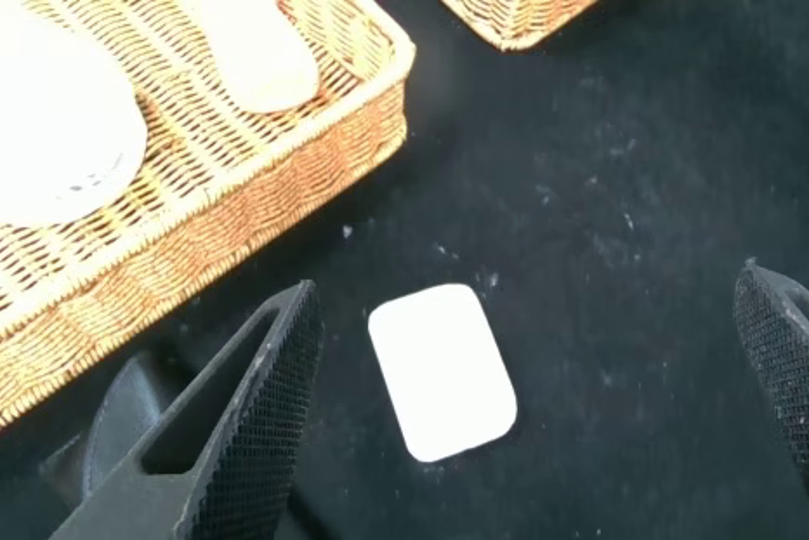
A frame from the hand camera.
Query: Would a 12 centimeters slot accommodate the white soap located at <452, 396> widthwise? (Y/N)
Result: Y
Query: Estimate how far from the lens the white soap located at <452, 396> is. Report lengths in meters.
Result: about 0.282 meters
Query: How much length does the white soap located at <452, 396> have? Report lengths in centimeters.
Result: about 8.6 centimeters
